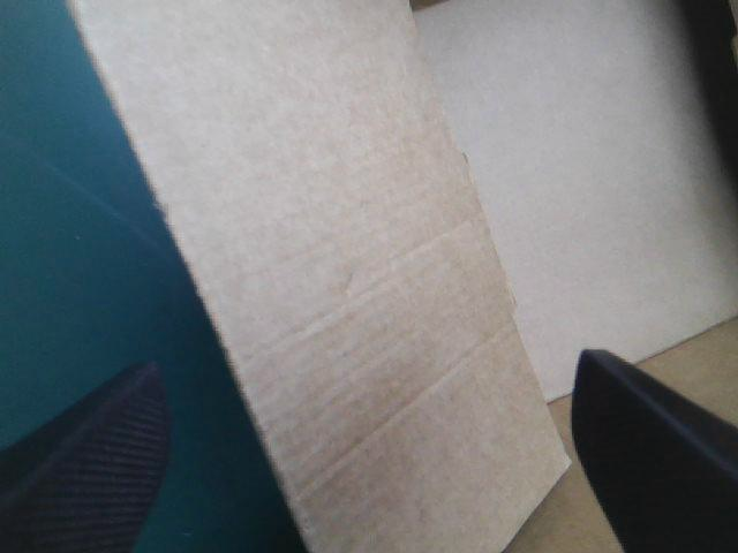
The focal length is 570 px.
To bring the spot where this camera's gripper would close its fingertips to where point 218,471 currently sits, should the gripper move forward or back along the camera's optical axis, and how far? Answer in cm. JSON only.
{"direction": "forward", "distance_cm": 11.0}

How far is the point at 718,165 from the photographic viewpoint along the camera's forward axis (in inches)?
10.33

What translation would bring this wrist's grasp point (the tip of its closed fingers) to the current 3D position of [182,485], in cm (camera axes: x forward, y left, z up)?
(10.8, 7.3, -6.3)

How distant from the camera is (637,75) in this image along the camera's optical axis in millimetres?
254

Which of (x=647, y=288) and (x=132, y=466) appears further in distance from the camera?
(x=647, y=288)

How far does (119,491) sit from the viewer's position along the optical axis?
0.324ft

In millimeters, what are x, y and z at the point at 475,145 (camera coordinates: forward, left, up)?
(242, -47, 44)

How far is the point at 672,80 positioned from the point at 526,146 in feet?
0.249

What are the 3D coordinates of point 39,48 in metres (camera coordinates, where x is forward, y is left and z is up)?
(0.211, 0.119, 0.073)

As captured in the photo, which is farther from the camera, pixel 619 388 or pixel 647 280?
pixel 647 280

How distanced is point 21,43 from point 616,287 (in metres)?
0.258

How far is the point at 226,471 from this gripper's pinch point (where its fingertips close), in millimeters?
137

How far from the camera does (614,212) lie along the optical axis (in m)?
0.254

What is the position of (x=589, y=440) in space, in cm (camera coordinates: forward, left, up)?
(11.2, -4.4, -3.8)

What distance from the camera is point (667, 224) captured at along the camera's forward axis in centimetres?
25.9

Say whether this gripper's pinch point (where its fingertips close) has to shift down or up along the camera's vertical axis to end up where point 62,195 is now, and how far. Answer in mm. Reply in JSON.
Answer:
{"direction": "up", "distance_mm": 51}

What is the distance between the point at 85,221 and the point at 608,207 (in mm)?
216

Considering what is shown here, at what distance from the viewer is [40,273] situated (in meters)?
0.214

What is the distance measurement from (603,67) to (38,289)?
247 millimetres

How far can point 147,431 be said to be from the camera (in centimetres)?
10.8

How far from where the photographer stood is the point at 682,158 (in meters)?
0.259

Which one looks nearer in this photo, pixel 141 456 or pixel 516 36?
pixel 141 456

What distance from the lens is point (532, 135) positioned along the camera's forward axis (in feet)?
0.808

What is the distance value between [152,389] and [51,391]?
13.4 cm

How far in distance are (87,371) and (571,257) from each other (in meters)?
0.204
